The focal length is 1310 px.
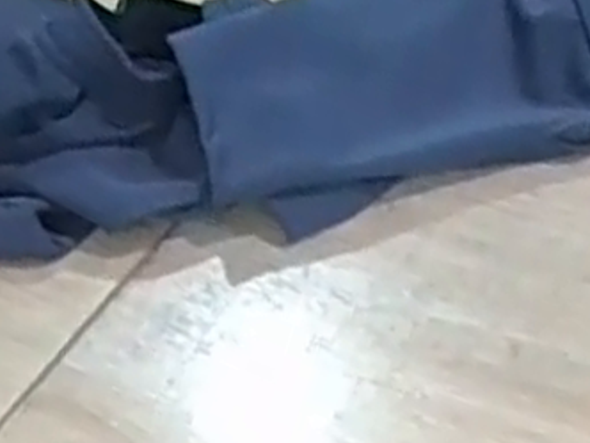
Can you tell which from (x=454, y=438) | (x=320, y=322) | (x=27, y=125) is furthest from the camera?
(x=27, y=125)

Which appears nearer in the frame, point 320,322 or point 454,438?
point 454,438

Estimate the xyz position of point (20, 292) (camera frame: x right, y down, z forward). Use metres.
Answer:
(-0.151, 0.040, 0.732)

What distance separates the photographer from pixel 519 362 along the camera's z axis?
66.5 centimetres

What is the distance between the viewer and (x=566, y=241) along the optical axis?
71.8 cm

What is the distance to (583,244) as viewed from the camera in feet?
2.342

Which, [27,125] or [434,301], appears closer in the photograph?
[434,301]

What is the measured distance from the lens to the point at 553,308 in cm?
68.6

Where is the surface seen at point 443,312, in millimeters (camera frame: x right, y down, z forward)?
(80, 49, 696)

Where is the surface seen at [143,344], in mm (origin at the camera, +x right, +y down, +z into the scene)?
(-80, 65, 700)

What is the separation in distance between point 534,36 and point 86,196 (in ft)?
0.949

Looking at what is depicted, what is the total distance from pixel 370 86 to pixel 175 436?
0.253m

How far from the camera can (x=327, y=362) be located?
674 mm

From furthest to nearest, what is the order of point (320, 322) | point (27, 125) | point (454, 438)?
point (27, 125), point (320, 322), point (454, 438)

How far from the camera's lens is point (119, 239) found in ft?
2.484

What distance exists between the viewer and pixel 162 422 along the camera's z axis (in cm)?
66.4

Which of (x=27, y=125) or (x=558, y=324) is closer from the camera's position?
(x=558, y=324)

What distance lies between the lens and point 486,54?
801mm

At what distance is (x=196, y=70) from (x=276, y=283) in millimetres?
130

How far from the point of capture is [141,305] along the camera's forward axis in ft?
2.367

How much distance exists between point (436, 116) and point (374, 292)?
0.135 metres

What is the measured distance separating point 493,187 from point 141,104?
0.690ft

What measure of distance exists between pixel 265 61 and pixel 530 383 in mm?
250
